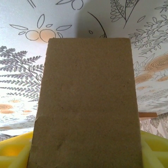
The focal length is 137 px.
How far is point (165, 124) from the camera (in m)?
0.625
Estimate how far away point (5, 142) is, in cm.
7.2
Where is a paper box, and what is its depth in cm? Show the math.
Position in the image: (84, 105)
Endpoints: (38, 103), (136, 103)
Size in the image = 136 - 38 = 98 px
Actual size: about 5.1 cm
Distance from the camera = focal length * actual size / size in the image = 137 * 5.1 / 98 = 7.1 cm
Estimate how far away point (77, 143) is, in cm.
6.5
